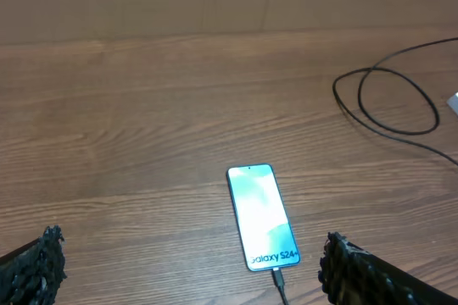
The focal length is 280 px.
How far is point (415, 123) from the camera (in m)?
0.532
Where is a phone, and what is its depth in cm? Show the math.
Position in the image: (270, 248)
Opposite edges: (252, 165), (274, 267)
Span in pixels = √((274 - 252)² + (267 - 165)²) = 104 px
True span ≈ 15.5 cm
Depth = focal length · true span / span in pixels = 280 · 15.5 / 104 = 41.7 cm
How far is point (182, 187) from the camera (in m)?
0.429
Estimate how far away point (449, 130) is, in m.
0.528
